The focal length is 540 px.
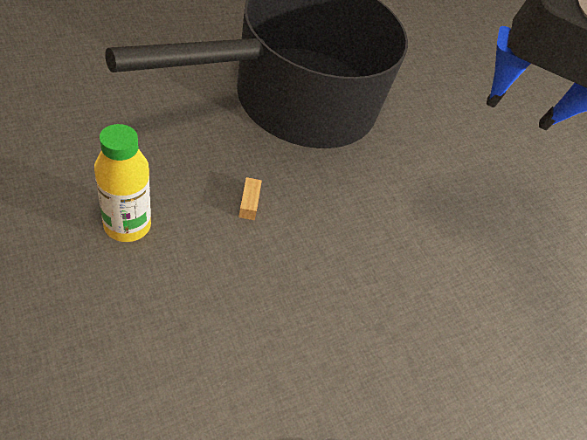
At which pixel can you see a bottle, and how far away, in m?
(122, 184), 0.485 m

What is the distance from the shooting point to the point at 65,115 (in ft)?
2.090

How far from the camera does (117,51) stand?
19.75 inches

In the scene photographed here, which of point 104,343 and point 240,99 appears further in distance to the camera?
point 240,99

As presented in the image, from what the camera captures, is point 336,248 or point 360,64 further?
point 360,64

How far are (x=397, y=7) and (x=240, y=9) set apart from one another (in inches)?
10.80

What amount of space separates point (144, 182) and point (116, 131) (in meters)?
0.054

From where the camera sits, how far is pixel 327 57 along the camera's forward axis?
2.586 feet

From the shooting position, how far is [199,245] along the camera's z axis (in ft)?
1.862

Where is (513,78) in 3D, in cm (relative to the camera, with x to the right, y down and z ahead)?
(17.6, -11.4, 42.4)

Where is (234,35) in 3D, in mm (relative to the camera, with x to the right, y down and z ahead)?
(-84, -264, 783)

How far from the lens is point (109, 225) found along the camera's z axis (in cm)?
53.8

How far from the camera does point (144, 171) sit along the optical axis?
1.623ft

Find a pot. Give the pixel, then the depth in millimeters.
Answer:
(288,85), 611 millimeters

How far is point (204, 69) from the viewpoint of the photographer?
72.8cm

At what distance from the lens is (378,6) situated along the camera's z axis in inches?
27.54

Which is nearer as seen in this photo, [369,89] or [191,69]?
[369,89]

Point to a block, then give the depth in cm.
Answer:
[250, 198], 59.4 cm

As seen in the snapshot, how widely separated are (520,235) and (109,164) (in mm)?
481

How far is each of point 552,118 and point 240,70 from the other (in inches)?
14.94
